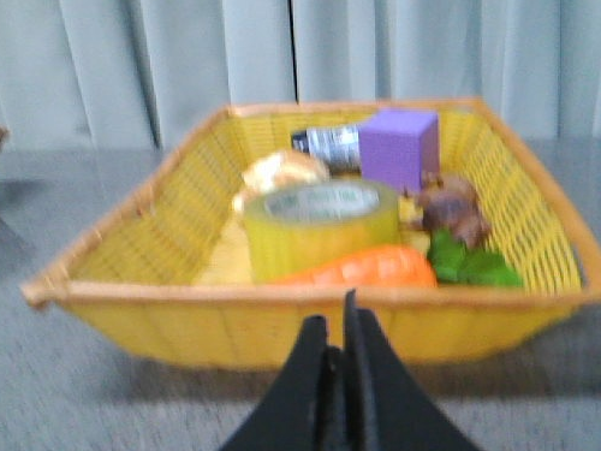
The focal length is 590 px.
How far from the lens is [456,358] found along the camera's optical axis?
1.058ft

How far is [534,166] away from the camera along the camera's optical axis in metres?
0.410

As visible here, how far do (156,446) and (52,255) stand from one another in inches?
10.50

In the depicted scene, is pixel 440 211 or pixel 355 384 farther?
pixel 440 211

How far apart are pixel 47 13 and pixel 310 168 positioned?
1.502 feet

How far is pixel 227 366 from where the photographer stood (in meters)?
0.345

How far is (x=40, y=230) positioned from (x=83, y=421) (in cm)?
29.3

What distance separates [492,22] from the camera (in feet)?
2.334

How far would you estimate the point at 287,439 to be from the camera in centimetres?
7.4

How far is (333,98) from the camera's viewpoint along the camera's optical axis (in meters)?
0.761

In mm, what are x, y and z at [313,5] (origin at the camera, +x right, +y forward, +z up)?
(15, 708, 267)

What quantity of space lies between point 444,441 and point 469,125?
1.839 feet

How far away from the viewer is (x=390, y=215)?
15.23 inches

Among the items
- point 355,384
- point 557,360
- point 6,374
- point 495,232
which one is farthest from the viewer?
point 495,232

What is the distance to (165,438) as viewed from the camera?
0.299 m

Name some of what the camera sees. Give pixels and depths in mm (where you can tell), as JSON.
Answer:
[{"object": "yellow basket", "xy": [129, 283]}, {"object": "carrot", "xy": [363, 268], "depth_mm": 349}, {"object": "purple block", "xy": [400, 147], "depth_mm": 529}, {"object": "dark bottle", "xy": [326, 142], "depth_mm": 586}, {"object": "tape", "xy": [319, 226], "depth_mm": 369}]

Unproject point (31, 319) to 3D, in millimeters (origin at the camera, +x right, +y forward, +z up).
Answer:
(-180, 413, -62)

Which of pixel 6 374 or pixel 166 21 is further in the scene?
pixel 166 21
